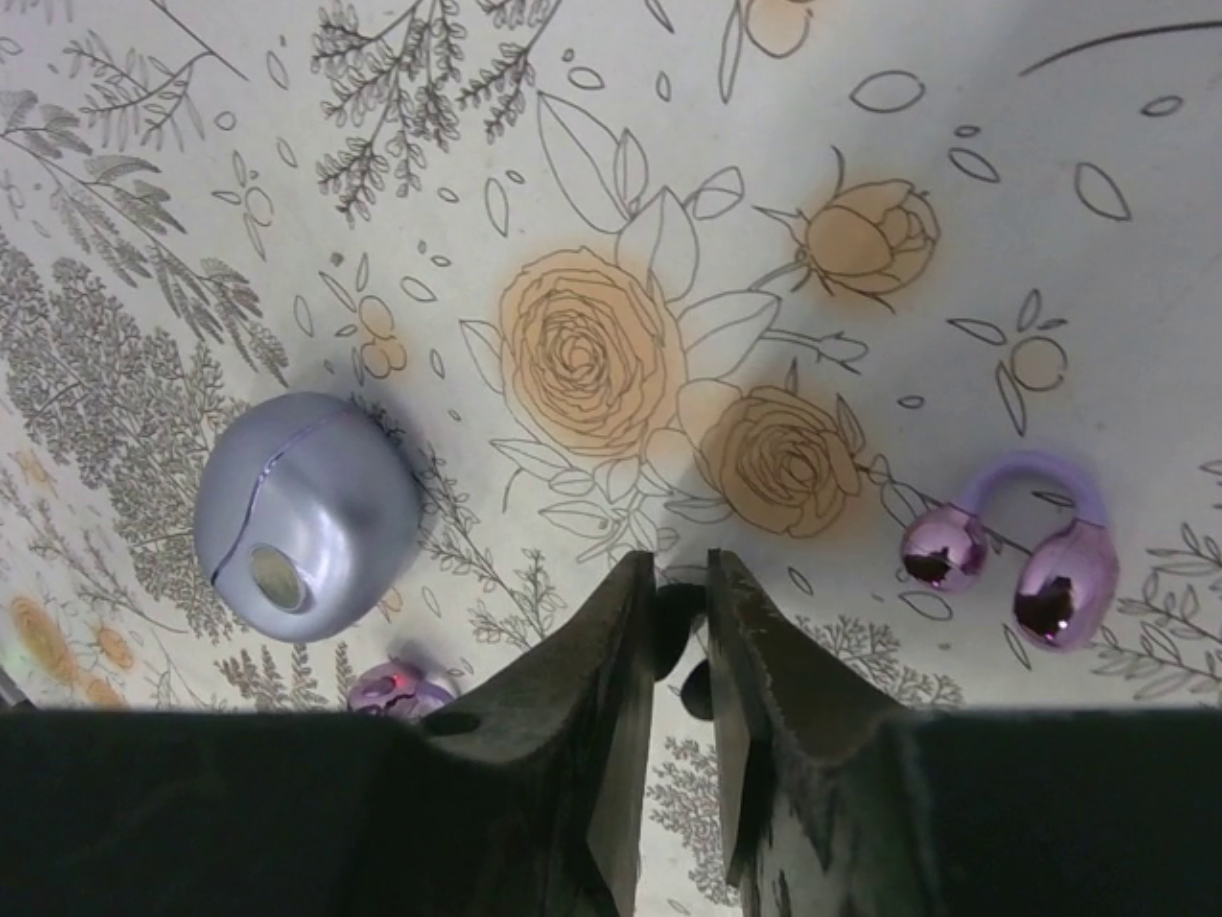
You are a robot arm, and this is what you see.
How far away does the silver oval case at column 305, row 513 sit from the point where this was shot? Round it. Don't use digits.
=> Seventeen centimetres.
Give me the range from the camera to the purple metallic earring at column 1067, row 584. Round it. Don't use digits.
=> Eleven centimetres.
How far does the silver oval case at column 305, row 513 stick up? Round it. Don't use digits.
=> Three centimetres.
